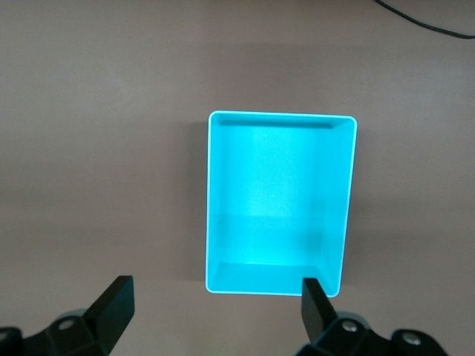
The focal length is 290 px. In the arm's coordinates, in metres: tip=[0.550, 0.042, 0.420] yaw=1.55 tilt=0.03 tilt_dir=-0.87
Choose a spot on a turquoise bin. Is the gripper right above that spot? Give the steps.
Turquoise bin: pixel (280, 167)
Spot straight below the gripper: (237, 180)
Error right in the image ~ 0.086 m
Error up in the image ~ 0.027 m
Image right, in the arm's axes = (cos(yaw), sin(yaw)) = (cos(1.55), sin(1.55)) = (0.021, 1.000)
Image up, in the arm's axes = (-sin(yaw), cos(yaw)) = (-1.000, 0.021)
Move = error right * image right + error up * image up = 0.086 * (0.021, 1.000) + 0.027 * (-1.000, 0.021) = (-0.025, 0.087) m
Goal = tip + move = (0.550, 0.042) + (-0.025, 0.087) = (0.525, 0.129) m
Distance to move = sqrt((-0.025)**2 + 0.087**2) = 0.091 m
Lined up (within 0.02 m)? 0.091 >= 0.02, so no
